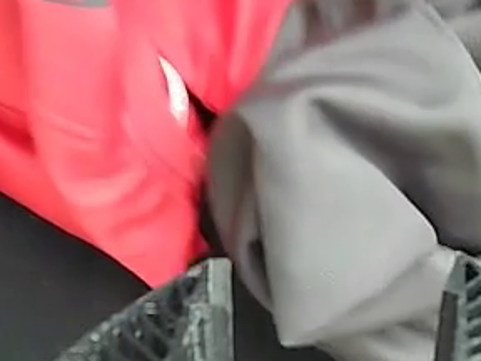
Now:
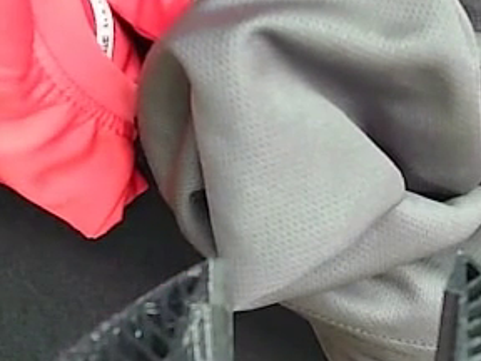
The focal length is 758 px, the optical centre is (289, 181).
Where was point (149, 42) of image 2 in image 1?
[214, 114]
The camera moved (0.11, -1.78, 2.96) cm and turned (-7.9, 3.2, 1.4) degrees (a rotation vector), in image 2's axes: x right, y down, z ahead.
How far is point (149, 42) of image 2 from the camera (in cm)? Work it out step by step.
Match in image 1: (214, 114)
Lens distortion: small
With the camera's turn undone = (214, 114) rotated by (7.9, -3.2, -1.4) degrees = (166, 8)
Disparity in y = 8 - 42 = -34 px
Pixels from centre = 8 - 181 = -173 px
Depth = (focal length · move down - pixels from centre · move ahead) / disparity = (758 · (-1.78) - (-173) · 2.96) / (-34) = (-1349.24 - (-512.08)) / (-34) = -837.16 / (-34) = 24.6 cm
